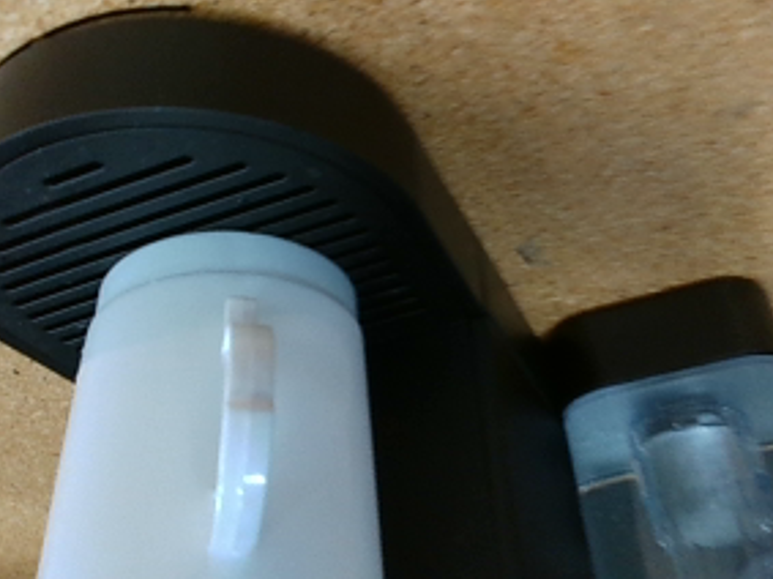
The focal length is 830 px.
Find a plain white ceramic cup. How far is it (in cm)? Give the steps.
Location: (195, 367)
Opposite edges: (75, 405), (367, 405)
Apparent size = 367 - 75 = 292 px
True size: about 6.2 cm
Distance from the camera = focal length * true size / apparent size = 830 * 6.2 / 292 = 17.6 cm
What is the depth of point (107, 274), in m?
0.20
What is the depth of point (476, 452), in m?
0.21
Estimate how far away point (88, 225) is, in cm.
18.6
